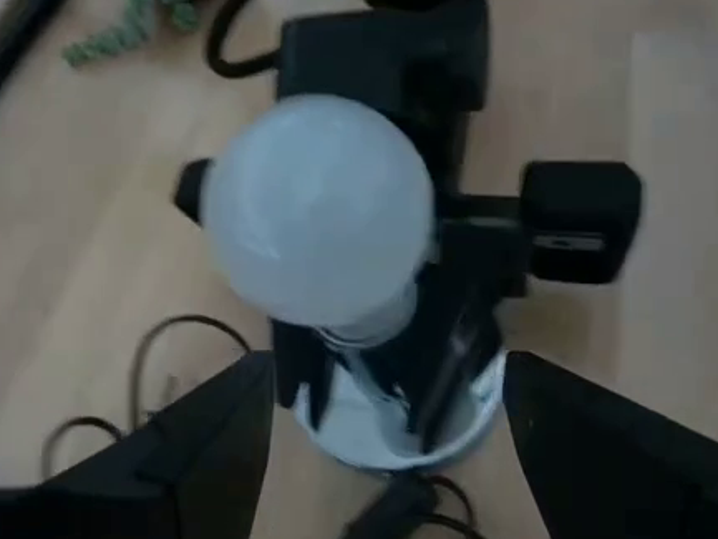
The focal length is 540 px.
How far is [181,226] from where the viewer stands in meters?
0.33

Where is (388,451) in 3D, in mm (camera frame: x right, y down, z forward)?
(12, 77, 225)

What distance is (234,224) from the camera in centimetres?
11.5

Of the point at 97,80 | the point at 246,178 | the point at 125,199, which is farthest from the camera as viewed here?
the point at 97,80

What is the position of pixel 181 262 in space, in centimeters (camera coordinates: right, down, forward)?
(-10.6, -0.4, 31.5)

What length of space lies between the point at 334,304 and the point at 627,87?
276mm

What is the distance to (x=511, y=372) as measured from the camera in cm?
10.3

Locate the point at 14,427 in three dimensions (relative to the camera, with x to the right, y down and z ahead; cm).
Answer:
(-19.0, 8.6, 28.3)

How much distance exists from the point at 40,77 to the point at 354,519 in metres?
0.44

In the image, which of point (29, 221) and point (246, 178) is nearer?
point (246, 178)

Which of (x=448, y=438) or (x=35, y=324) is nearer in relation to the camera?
(x=448, y=438)

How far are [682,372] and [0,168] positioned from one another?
1.496ft

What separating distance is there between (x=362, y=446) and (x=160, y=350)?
130mm

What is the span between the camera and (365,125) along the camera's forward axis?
0.12 meters

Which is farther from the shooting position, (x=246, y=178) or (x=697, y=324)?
(x=697, y=324)

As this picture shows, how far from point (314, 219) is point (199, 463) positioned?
59mm

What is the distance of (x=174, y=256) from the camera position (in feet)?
1.05

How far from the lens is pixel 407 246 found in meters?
0.12

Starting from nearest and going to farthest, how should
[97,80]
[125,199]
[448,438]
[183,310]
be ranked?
[448,438], [183,310], [125,199], [97,80]

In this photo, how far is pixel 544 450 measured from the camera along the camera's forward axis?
91 millimetres

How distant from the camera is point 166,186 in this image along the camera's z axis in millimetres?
349

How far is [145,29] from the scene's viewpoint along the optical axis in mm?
424

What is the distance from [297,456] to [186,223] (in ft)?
0.54
